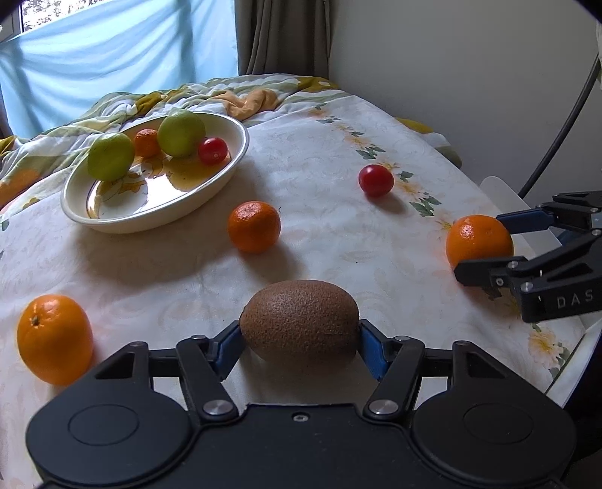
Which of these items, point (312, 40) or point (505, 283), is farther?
point (312, 40)

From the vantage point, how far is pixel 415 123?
0.546 meters

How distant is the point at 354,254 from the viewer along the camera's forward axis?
20.0 cm

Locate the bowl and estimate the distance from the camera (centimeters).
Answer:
(158, 220), 18.3 centimeters

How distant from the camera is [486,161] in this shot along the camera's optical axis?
2.070 ft

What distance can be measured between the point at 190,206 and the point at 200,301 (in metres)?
0.074

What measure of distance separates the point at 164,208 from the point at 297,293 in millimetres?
115

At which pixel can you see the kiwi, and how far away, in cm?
[299, 320], 11.9 cm

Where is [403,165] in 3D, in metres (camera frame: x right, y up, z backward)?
(0.113, 0.106, -0.281)

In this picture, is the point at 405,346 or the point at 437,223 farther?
the point at 437,223

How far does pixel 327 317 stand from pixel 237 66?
1.472 m

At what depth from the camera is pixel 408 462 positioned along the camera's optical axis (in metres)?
0.043

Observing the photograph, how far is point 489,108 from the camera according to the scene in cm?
54.1

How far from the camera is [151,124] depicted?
0.272 m

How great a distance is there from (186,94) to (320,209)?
3.033ft

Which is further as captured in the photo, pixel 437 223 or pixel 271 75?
pixel 271 75

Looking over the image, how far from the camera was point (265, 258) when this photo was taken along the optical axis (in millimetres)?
193

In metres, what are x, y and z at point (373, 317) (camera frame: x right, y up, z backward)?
(0.045, -0.034, -0.169)

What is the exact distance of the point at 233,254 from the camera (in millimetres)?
193
